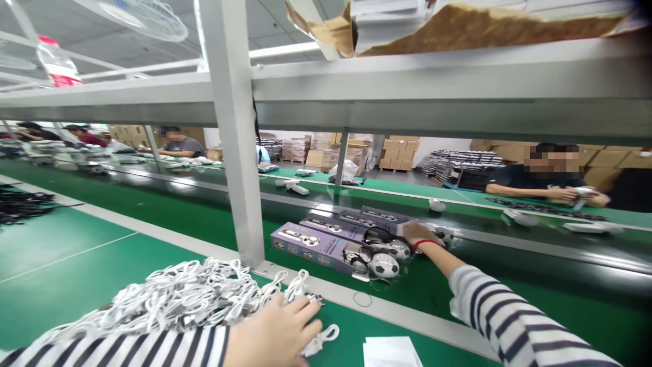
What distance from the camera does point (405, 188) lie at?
3.851ft

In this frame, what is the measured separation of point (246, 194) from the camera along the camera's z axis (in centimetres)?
28.6

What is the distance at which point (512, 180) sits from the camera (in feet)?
4.048

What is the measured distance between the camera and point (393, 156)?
5.328 m

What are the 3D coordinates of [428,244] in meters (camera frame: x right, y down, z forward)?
(0.228, 0.181, 0.355)

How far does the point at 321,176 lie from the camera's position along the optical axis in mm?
1350

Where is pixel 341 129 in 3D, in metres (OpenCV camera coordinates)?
(0.096, -0.426, 0.961)

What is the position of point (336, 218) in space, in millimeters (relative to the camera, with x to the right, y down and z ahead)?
(36, 155, 536)

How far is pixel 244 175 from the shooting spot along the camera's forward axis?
272 millimetres

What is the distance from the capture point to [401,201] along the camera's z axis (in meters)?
0.944

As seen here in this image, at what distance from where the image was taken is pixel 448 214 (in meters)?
0.790

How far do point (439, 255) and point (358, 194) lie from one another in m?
0.792

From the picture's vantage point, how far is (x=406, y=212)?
2.729ft
